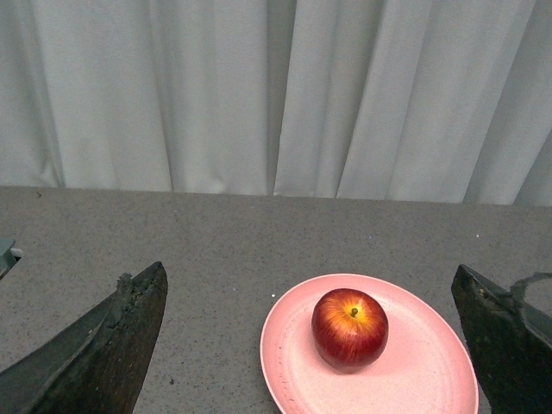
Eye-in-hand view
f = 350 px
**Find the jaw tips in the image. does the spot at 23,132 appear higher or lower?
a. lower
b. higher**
b. higher

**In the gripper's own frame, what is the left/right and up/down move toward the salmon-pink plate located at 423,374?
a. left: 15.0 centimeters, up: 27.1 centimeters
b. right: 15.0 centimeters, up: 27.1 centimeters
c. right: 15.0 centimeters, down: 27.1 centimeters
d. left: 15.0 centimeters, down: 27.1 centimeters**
c. right: 15.0 centimeters, down: 27.1 centimeters

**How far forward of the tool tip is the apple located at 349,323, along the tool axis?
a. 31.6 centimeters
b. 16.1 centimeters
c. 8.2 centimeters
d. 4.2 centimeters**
b. 16.1 centimeters

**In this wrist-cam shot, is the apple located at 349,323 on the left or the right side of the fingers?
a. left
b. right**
b. right

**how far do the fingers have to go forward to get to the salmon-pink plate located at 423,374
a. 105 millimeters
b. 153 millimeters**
b. 153 millimeters

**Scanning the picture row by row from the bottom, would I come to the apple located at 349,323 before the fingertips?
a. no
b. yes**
b. yes

